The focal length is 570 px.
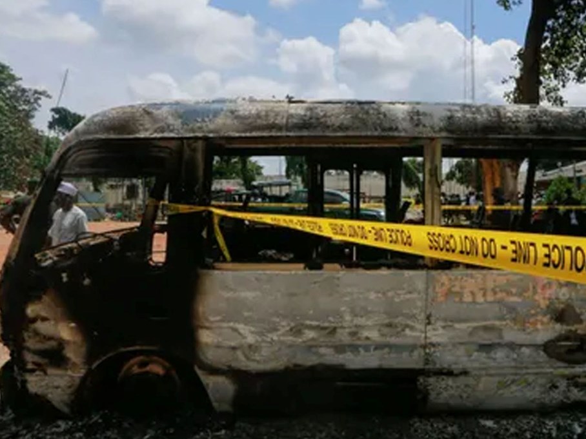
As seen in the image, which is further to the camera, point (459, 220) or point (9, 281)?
point (459, 220)

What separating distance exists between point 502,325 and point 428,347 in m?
0.48

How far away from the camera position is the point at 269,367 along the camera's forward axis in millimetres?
3602

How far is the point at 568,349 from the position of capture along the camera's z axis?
352 cm

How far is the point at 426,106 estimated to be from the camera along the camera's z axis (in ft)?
12.0

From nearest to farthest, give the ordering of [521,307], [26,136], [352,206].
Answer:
[521,307] → [352,206] → [26,136]

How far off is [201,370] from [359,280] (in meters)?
1.15

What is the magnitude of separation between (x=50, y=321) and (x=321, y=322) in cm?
169

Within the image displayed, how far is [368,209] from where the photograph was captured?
4.83 m

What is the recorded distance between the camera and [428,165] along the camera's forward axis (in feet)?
11.8

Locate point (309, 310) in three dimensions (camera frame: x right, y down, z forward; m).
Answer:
(0.10, 0.57, 3.54)

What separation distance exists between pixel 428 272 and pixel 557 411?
134 cm

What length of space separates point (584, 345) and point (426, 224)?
1258mm

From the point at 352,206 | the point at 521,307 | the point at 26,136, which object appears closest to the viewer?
the point at 521,307

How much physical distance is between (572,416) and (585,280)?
1886 millimetres

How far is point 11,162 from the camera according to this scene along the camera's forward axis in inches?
1525

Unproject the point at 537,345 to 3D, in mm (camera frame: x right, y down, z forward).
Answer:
(1544, 796, 3517)

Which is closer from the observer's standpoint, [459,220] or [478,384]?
[478,384]

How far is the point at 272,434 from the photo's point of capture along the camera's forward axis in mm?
3770

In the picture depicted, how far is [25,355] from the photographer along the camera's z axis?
12.1ft

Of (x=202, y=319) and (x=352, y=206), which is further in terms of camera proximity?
(x=352, y=206)

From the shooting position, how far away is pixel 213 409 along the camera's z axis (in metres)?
3.78

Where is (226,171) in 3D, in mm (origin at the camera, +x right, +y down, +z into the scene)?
(-456, -328, 3943)
